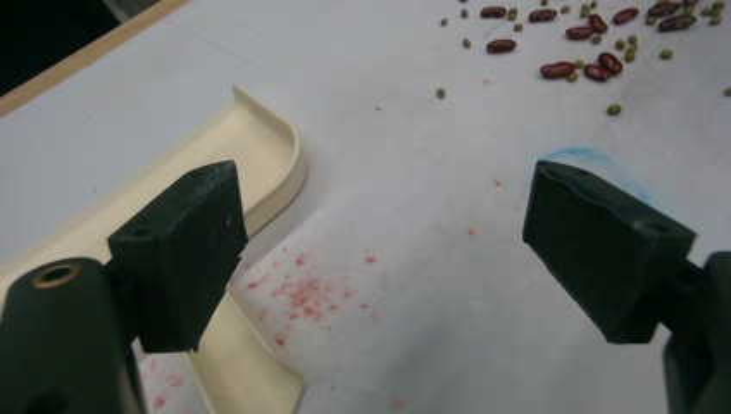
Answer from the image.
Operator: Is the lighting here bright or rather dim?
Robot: Rather dim
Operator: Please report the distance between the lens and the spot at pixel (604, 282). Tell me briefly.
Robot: Roughly 7.6cm from the viewpoint.
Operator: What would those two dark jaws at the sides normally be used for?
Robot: They are used to grasp and hold objects.
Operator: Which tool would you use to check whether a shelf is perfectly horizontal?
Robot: A spirit level
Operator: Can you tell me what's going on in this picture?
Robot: A dark two-fingered gripper is held open over a pale, marked surface with a cream plastic object on the left and scattered beans at the top right.
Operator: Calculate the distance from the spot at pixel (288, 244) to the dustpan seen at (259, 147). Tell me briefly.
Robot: Around 7.1cm, point to point.
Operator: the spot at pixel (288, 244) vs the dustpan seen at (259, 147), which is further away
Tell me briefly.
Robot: The dustpan seen at (259, 147) is deeper.
